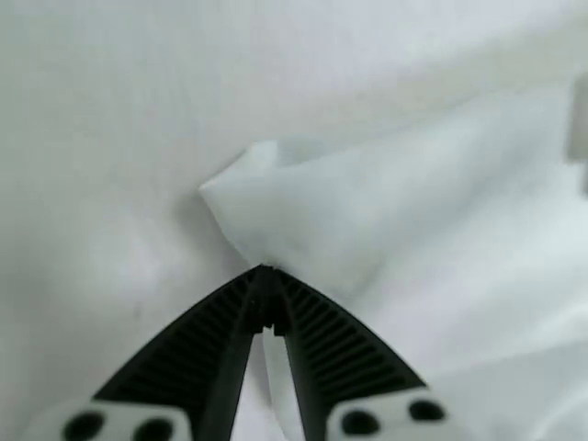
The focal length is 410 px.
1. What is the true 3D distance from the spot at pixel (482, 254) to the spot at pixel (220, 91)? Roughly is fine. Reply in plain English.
Approximately 4 inches.
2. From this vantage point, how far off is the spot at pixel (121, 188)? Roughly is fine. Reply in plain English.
Roughly 6 inches from the viewpoint.
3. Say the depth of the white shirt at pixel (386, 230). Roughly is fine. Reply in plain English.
It's 6 inches away.
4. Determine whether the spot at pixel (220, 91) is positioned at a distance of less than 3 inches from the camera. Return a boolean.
false
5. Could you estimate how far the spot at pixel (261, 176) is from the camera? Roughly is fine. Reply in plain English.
It's about 6 inches away.
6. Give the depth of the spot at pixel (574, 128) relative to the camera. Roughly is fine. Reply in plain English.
About 6 inches from the camera.
